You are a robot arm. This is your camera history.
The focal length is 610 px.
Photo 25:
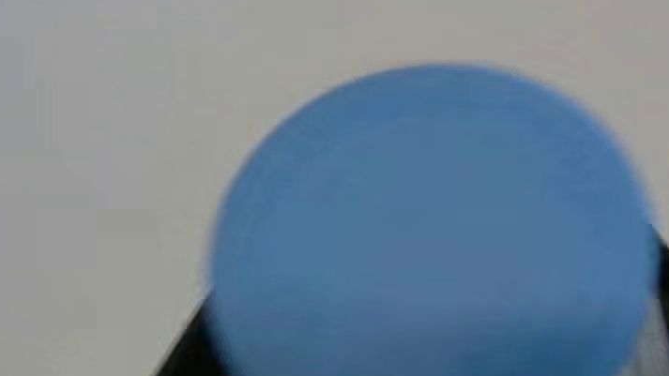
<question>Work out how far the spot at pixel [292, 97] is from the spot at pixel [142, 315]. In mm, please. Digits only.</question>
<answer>126</answer>
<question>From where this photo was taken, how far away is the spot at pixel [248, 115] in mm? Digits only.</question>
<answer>309</answer>
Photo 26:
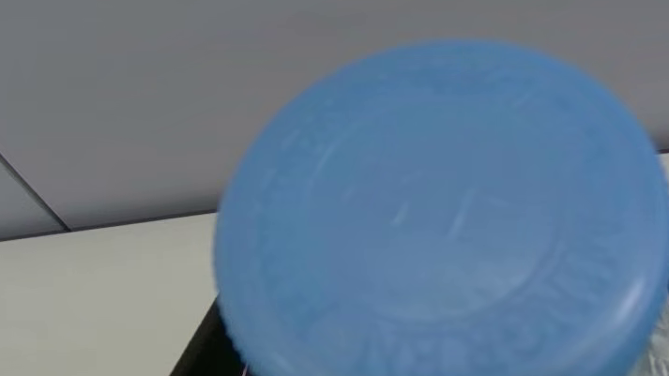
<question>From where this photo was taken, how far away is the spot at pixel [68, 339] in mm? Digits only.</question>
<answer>271</answer>
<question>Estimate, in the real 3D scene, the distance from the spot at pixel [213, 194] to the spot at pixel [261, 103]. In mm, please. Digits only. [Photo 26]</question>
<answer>63</answer>
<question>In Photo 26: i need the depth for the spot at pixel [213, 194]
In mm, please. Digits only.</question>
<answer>303</answer>
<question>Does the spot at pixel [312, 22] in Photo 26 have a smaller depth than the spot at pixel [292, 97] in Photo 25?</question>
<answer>Yes</answer>
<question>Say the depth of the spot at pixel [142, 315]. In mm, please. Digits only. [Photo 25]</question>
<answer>254</answer>
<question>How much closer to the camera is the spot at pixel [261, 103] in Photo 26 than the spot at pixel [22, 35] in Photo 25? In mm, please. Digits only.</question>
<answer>130</answer>
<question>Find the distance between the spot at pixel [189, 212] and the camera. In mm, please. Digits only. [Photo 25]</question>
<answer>281</answer>
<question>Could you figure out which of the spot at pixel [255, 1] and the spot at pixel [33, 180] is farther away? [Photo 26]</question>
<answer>spot at pixel [33, 180]</answer>
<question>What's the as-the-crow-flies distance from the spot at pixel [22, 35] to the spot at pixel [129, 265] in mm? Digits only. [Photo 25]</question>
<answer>197</answer>
